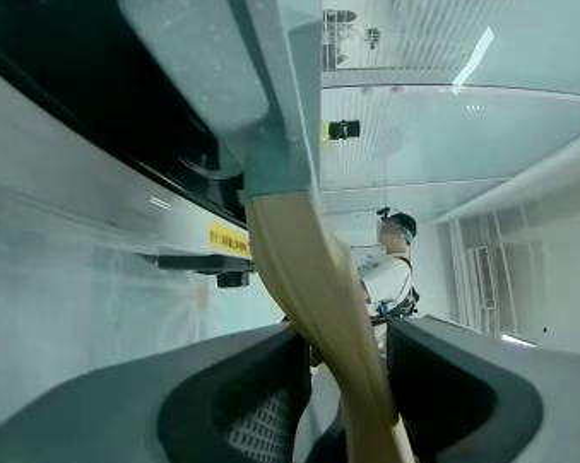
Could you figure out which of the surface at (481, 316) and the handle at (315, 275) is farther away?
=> The surface at (481, 316).
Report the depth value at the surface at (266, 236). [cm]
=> 9 centimetres.
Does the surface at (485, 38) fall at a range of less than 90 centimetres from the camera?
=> Yes.
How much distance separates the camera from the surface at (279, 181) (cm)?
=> 9 centimetres.
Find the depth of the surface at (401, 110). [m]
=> 0.79 metres.
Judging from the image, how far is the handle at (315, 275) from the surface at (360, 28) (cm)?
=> 66 centimetres.
